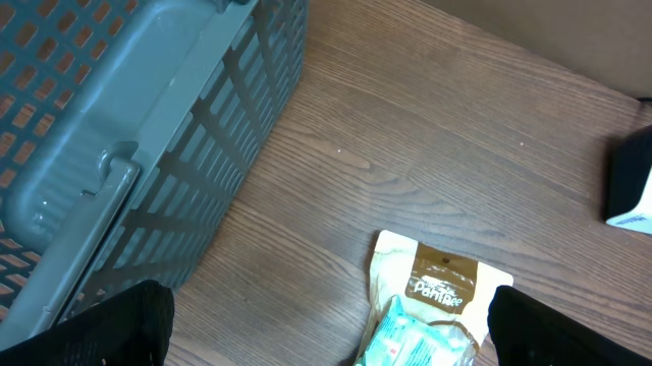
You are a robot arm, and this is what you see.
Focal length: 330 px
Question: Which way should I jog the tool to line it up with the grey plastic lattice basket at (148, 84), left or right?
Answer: left

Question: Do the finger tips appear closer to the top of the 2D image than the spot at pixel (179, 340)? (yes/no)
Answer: yes

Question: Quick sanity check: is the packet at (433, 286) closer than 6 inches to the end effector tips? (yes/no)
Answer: no

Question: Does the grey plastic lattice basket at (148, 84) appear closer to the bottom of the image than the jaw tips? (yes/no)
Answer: no

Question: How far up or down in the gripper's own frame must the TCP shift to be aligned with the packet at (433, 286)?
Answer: 7.1 inches down

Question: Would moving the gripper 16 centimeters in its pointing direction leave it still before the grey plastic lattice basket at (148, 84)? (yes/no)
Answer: yes

